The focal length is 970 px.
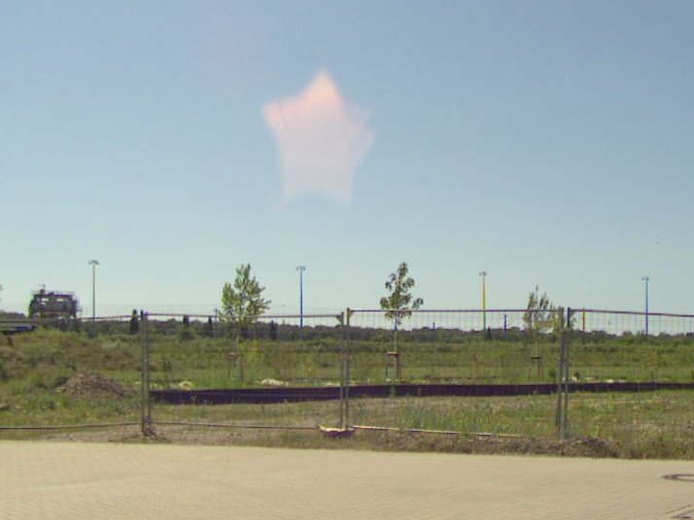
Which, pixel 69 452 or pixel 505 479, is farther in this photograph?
pixel 69 452

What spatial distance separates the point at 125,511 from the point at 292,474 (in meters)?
2.78

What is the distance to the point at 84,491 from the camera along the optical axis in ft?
31.8

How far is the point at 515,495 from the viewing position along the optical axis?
912cm

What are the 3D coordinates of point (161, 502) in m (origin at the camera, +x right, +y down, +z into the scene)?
(-1.75, 2.19, 8.92)

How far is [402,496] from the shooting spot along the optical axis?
9222mm

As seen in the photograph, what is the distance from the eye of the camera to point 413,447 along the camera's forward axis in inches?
543

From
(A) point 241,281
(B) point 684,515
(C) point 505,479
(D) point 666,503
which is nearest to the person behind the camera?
(B) point 684,515

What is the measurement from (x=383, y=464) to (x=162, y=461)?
113 inches

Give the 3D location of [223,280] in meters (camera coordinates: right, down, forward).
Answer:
(-6.06, 1.00, 47.75)

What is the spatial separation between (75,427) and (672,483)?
36.3 ft

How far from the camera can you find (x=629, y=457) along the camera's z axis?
1245 centimetres

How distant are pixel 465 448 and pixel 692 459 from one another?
3048mm

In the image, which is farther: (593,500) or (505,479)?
(505,479)

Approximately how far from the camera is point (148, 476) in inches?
423

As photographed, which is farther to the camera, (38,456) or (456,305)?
(456,305)

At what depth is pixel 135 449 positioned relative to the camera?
13.5m

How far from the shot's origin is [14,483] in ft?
34.0

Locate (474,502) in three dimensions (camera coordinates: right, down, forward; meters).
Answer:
(1.15, 2.12, 8.69)

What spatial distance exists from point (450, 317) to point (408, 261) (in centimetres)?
3241

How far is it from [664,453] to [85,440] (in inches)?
335

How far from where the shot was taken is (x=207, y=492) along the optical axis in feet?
31.2

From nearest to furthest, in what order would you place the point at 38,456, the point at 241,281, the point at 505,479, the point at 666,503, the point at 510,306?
the point at 666,503, the point at 505,479, the point at 38,456, the point at 510,306, the point at 241,281
